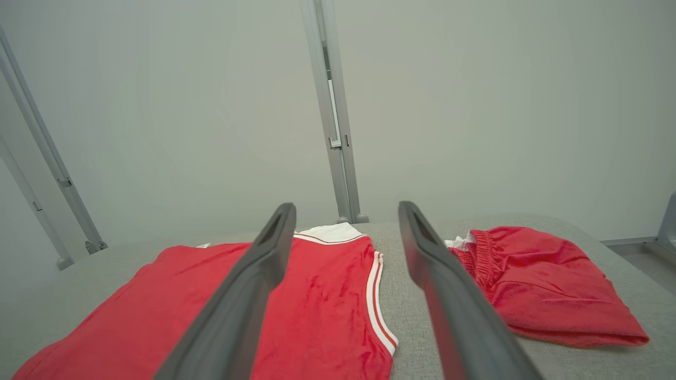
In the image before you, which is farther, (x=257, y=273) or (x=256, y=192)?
(x=256, y=192)

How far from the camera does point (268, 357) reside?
0.254 metres

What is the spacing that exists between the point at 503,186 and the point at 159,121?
91.3 cm

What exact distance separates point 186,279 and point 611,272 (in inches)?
22.26

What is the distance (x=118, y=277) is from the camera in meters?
0.439

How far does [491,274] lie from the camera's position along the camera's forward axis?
281 millimetres

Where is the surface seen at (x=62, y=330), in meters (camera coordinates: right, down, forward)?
(-0.377, 0.195, 0.331)

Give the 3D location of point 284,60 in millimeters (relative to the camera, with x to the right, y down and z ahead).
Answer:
(-119, -286, 577)

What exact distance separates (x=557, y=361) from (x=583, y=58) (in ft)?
2.037

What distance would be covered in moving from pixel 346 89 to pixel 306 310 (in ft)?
1.591

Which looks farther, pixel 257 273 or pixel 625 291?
pixel 625 291

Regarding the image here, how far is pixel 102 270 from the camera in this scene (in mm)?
475

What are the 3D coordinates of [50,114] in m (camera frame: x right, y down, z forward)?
(-0.837, -0.216, 0.712)

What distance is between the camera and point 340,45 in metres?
0.566

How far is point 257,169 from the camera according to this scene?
28.02 inches

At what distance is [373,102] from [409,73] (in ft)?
0.322

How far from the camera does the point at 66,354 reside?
279 mm

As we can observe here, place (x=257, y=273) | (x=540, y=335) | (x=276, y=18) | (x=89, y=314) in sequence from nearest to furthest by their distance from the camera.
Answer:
(x=257, y=273) < (x=540, y=335) < (x=89, y=314) < (x=276, y=18)

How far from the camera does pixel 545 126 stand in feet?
1.936

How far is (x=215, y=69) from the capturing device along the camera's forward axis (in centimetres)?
60.3

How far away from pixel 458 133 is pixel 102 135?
38.31 inches

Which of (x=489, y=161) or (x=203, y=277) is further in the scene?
(x=489, y=161)

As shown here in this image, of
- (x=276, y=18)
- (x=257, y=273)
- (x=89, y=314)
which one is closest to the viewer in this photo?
(x=257, y=273)
